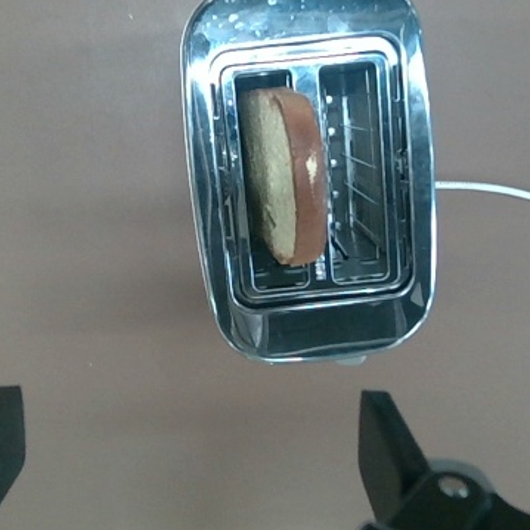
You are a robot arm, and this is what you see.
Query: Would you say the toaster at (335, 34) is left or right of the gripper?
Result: Right
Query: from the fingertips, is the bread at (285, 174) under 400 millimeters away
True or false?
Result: True
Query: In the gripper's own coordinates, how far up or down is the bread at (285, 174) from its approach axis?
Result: 5.3 centimeters up
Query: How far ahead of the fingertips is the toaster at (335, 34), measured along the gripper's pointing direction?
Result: 19.8 centimeters
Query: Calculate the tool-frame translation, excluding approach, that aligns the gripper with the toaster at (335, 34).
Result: 7.3 centimeters to the right, 13.5 centimeters up
